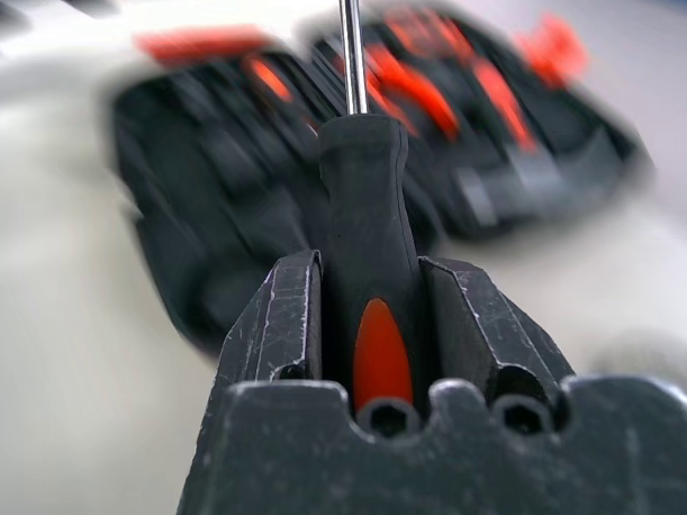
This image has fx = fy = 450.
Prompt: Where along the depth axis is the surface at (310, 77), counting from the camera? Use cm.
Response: 31.6 centimetres

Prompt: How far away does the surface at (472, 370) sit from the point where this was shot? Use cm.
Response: 6.3 centimetres

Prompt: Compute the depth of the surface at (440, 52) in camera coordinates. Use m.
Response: 0.336 metres

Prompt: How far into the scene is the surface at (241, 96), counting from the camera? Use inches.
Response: 12.6 inches

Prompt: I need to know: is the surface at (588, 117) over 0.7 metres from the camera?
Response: no

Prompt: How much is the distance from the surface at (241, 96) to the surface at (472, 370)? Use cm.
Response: 30.5 centimetres

